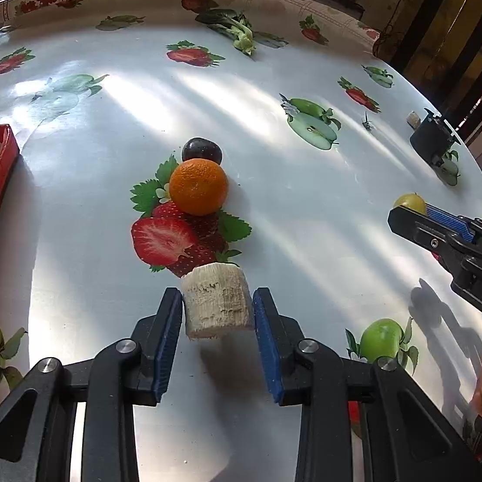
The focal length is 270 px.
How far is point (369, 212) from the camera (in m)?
0.211
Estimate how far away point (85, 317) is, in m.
0.127
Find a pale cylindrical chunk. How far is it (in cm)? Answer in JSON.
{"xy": [219, 306], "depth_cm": 10.4}
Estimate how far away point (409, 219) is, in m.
0.139
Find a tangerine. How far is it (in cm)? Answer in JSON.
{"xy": [199, 181], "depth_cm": 15.2}
